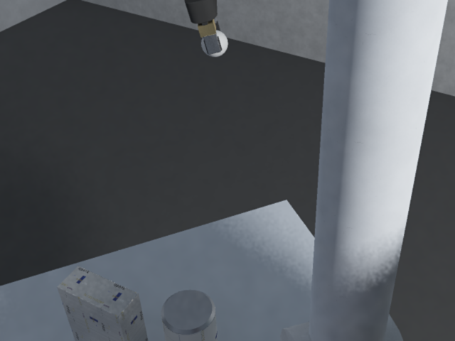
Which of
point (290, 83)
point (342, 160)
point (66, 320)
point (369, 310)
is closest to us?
point (342, 160)

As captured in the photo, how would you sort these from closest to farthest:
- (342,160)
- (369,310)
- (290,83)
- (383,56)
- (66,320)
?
(383,56), (342,160), (369,310), (66,320), (290,83)

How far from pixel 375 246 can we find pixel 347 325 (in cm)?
10.2

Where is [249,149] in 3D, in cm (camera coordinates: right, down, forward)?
(10.4, -9.7, 263.3)

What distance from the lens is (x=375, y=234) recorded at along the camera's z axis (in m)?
0.456

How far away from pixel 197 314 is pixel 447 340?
1.329 m

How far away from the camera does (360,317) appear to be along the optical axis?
1.692 feet

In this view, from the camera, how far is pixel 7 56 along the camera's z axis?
11.319ft

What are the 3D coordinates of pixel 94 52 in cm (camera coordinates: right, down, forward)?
(-80.9, -72.2, 345.6)

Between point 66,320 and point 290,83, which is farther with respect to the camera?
point 290,83

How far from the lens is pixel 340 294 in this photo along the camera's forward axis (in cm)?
50.4

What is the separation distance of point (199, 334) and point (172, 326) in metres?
0.037

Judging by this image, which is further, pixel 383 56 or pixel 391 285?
pixel 391 285

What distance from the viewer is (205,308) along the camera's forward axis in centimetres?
76.8

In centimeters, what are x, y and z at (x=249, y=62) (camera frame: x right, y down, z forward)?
(13.0, -62.5, 328.6)

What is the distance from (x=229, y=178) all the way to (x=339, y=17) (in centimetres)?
210.7

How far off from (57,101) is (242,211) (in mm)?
1312

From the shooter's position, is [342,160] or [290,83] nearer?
[342,160]

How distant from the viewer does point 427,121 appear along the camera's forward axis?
2761 mm

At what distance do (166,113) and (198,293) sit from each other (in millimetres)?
2176

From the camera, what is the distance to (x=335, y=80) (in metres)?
0.397

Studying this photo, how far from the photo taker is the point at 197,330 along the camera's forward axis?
74.4 cm

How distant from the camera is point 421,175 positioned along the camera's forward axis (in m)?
2.449
